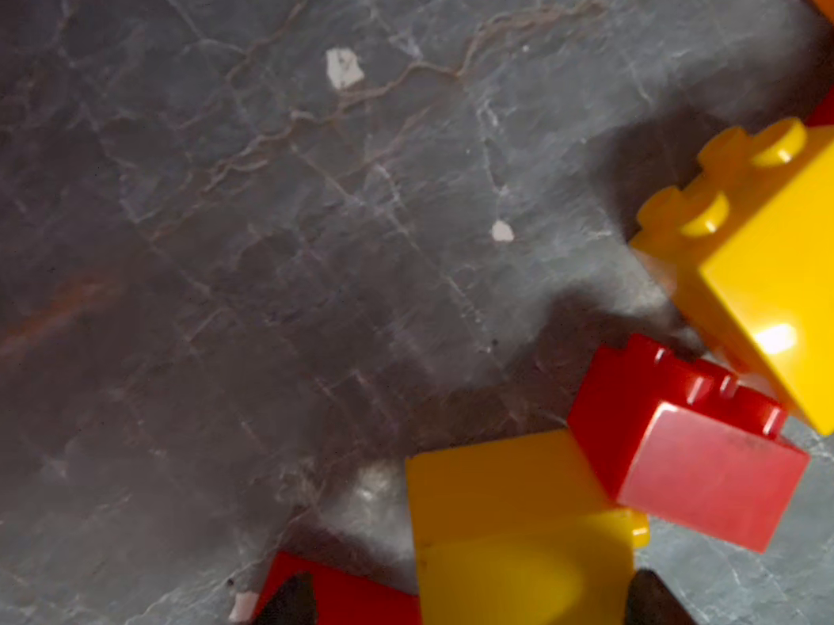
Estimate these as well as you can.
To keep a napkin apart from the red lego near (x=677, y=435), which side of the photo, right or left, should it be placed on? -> Left
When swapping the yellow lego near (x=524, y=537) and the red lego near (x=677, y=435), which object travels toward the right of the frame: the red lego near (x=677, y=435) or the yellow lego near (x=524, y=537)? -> The yellow lego
